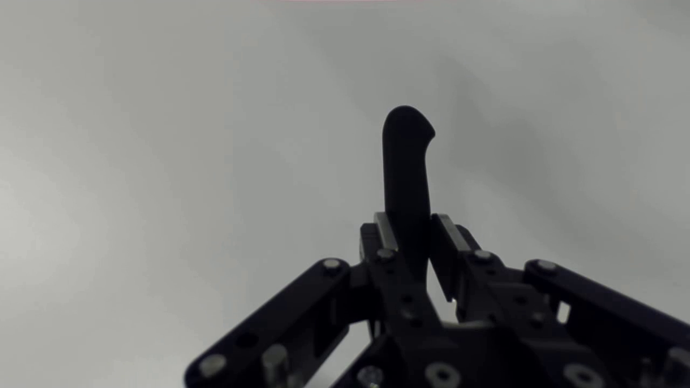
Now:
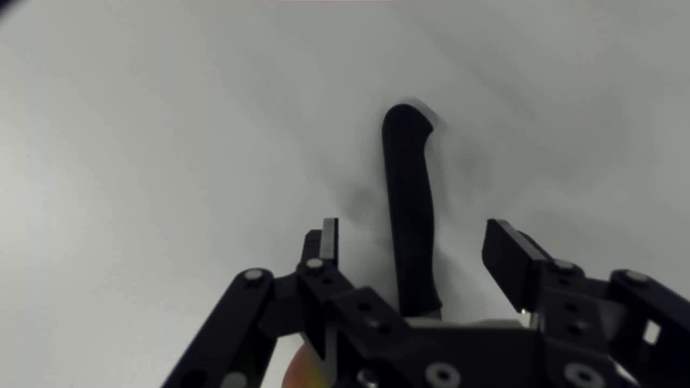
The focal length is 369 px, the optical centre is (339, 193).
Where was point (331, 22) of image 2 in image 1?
[267, 215]
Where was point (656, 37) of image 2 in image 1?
[513, 241]
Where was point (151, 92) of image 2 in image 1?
[130, 259]
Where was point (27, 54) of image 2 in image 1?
[41, 224]
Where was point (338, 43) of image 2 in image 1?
[271, 231]
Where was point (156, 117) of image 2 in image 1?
[132, 277]
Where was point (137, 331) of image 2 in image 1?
out of view
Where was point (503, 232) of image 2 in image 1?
on the gripper
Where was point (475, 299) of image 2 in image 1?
out of view
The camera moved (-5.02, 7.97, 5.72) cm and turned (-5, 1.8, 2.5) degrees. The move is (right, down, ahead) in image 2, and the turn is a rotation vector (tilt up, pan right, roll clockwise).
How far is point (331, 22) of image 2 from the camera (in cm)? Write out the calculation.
Match in image 1: (267, 215)
Lens distortion: small
With the camera's turn undone = (267, 215) rotated by (5, -1.8, -2.5) degrees = (255, 186)
Disparity in y = 186 - 22 = 164 px
Pixels from centre = 186 - 193 = -7 px
Depth = (focal length * move down - pixels from centre * move ahead) / disparity = (369 * 7.97 - (-7) * 5.72) / 164 = (2940.93 - (-40.04)) / 164 = 2980.97 / 164 = 18.2 cm
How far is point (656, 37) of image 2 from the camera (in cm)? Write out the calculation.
Match in image 1: (513, 241)
Lens distortion: small
With the camera's turn undone = (513, 241) rotated by (5, -1.8, -2.5) degrees = (499, 201)
Disparity in y = 201 - 37 = 164 px
Pixels from centre = 201 - 193 = 8 px
Depth = (focal length * move down - pixels from centre * move ahead) / disparity = (369 * 7.97 - 8 * 5.72) / 164 = (2940.93 - 45.76) / 164 = 2895.17 / 164 = 17.7 cm
